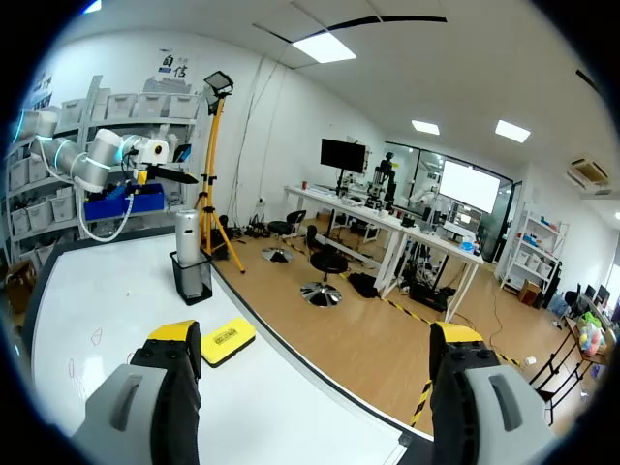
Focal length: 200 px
By what amount is the surface at (315, 293) deeper than the eraser at pixel (228, 339)? A rough figure will do.
About 148 centimeters.
From where this photo was taken, how far away is the surface at (424, 213)? A rough figure will do.
About 262 centimeters.
Quick one: depth of the surface at (249, 171)? A rough figure will do.
About 272 centimeters.
Please report the distance between the lens and the surface at (428, 309). A rough figure will do.
About 182 centimeters.
need distance the surface at (428, 309) to the eraser at pixel (228, 339)
A rough figure will do.
About 211 centimeters.
